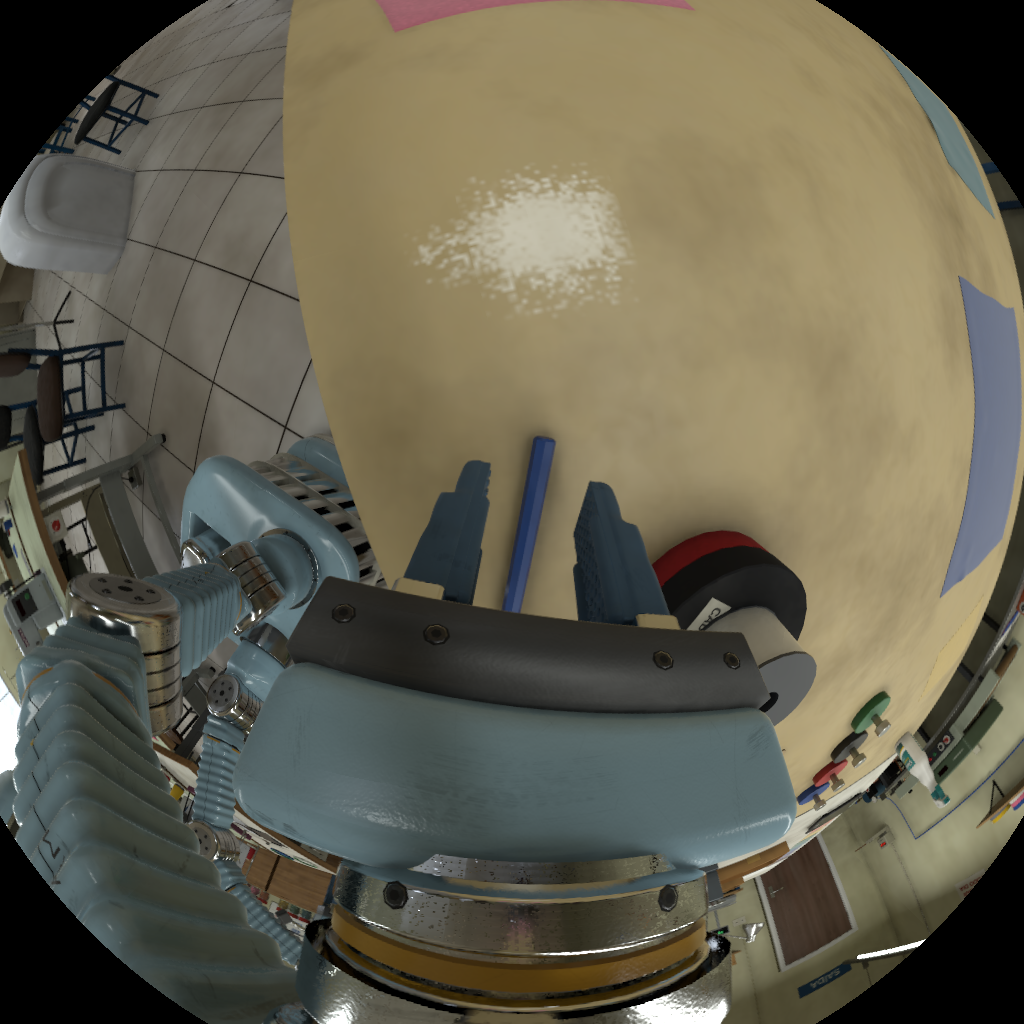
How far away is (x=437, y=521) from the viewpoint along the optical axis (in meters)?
0.104

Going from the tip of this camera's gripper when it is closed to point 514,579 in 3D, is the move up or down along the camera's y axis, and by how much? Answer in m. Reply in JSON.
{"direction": "down", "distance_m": 0.045}

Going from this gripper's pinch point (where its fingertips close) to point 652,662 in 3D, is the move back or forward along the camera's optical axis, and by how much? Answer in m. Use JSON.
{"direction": "back", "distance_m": 0.093}

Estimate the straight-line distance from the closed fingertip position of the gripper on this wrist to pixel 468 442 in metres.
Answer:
0.061

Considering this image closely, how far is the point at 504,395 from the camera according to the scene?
0.183 meters

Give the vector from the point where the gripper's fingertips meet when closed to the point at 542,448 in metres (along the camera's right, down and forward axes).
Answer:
(0.006, -0.027, 0.027)

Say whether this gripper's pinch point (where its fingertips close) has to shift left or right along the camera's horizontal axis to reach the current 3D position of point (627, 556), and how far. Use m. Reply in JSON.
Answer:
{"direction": "right", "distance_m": 0.025}

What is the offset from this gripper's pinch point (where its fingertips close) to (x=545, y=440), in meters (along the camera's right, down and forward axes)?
(0.007, -0.031, 0.026)

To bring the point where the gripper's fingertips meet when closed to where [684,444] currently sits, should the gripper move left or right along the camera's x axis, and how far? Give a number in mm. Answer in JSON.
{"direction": "right", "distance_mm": 89}

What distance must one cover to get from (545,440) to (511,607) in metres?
0.102

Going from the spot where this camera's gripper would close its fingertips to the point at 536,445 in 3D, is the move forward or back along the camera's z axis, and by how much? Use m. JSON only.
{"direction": "forward", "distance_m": 0.028}

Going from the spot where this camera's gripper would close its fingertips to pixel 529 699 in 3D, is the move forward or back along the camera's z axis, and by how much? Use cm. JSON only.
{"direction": "back", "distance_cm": 10.1}

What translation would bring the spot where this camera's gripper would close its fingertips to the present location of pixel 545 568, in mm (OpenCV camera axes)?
(11, 40, 64)

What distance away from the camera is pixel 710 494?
0.197m

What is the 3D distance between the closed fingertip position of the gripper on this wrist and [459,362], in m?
0.086

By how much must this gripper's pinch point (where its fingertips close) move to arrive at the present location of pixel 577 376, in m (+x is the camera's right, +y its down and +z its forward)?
(0.025, -0.066, 0.025)

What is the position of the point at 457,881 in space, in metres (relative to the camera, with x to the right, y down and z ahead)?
(-0.006, 0.042, 0.025)

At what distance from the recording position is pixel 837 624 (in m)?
0.235
